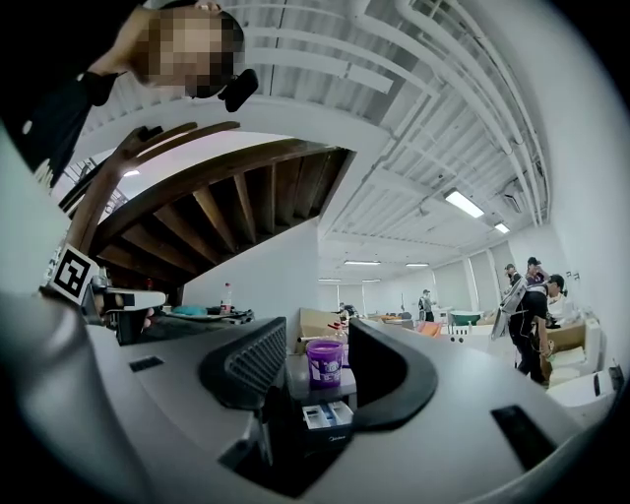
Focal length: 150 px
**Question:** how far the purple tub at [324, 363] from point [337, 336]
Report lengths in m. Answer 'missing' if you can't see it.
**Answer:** About 0.83 m

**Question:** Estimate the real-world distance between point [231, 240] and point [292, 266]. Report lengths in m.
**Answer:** About 0.84 m

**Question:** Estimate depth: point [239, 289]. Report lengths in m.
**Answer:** About 1.68 m

